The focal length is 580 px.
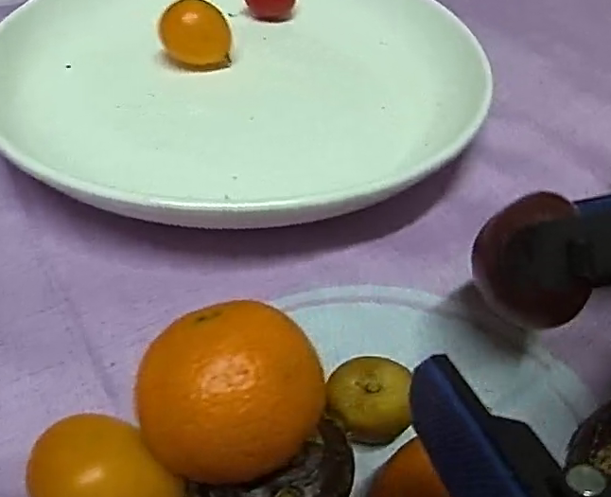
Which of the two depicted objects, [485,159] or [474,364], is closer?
[474,364]

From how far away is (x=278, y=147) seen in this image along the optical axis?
251 mm

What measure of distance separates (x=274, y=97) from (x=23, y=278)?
0.149 m

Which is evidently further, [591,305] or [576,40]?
[576,40]

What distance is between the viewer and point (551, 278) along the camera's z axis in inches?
5.50

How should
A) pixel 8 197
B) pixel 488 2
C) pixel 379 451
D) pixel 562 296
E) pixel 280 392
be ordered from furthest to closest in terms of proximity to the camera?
pixel 488 2, pixel 8 197, pixel 379 451, pixel 562 296, pixel 280 392

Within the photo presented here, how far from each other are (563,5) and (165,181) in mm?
346

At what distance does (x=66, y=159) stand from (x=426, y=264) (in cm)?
15.3

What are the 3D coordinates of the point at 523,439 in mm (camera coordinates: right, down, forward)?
(38, 33, 91)

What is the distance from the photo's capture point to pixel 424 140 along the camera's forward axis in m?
0.255

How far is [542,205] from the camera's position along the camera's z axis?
0.157 metres

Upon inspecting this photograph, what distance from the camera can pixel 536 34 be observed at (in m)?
0.353

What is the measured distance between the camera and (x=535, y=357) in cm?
19.4

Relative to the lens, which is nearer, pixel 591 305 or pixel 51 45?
pixel 591 305

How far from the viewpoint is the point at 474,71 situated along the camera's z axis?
26.6 centimetres

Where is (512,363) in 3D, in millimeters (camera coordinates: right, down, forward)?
(73, 40, 192)

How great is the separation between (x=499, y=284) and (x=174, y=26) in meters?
0.207

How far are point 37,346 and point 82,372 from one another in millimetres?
20

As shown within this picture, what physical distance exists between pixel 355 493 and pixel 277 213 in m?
0.091

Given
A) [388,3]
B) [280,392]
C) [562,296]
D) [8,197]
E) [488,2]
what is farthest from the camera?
[488,2]

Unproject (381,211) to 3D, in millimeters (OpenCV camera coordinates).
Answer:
(31, -15, 235)

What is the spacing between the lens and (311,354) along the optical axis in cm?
13.4

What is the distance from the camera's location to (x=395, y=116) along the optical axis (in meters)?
0.274
